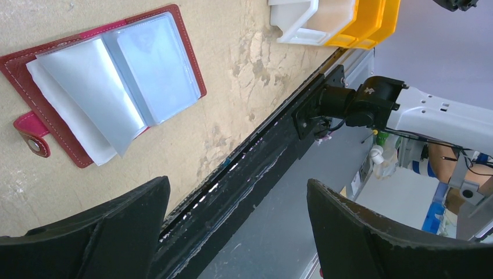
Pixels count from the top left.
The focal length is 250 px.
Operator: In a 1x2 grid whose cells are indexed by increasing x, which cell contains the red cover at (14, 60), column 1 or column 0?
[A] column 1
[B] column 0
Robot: [B] column 0
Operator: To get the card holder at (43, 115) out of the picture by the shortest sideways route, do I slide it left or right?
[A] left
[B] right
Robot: [A] left
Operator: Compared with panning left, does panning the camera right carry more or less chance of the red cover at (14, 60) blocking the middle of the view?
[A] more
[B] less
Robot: [B] less
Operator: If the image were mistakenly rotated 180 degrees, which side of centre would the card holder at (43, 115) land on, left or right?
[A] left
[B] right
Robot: [B] right
